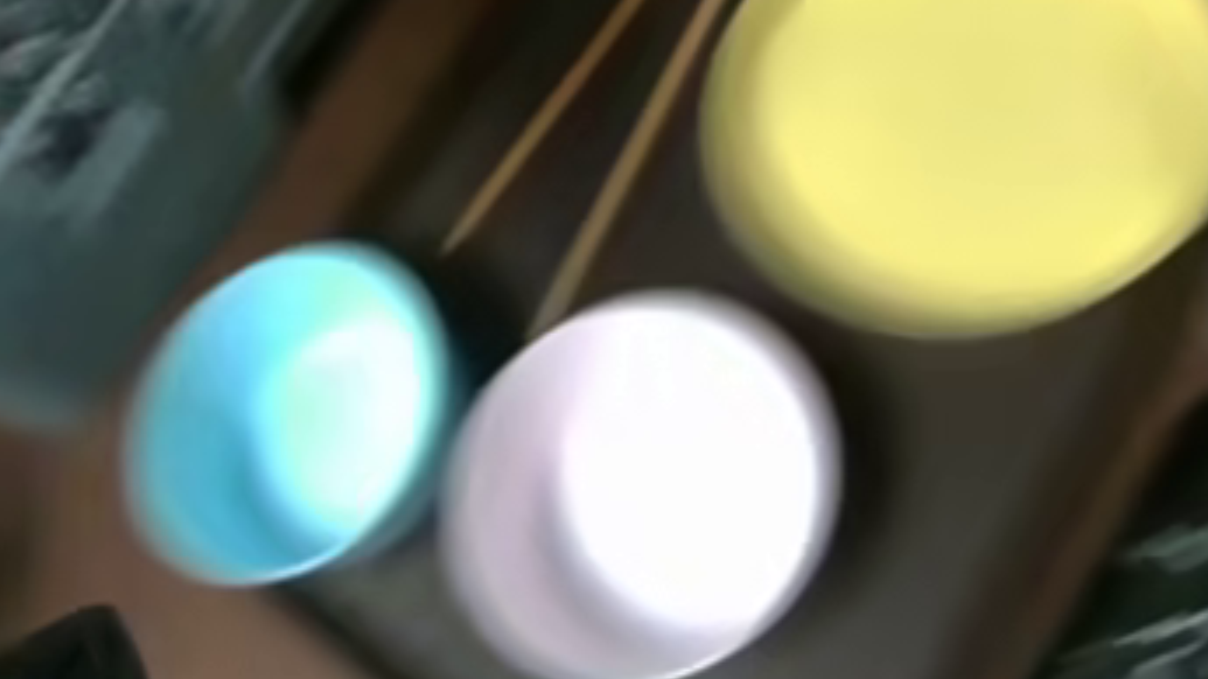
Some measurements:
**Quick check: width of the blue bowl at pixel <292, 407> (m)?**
The physical width of the blue bowl at pixel <292, 407> comes out to 0.124 m.

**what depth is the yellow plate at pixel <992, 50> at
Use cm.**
From where the picture was taken, the yellow plate at pixel <992, 50> is about 42.1 cm away.

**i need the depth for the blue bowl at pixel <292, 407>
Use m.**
From the lens, the blue bowl at pixel <292, 407> is about 0.448 m away.

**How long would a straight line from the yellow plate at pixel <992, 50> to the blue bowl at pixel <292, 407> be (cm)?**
Straight-line distance, the yellow plate at pixel <992, 50> to the blue bowl at pixel <292, 407>: 30.2 cm.

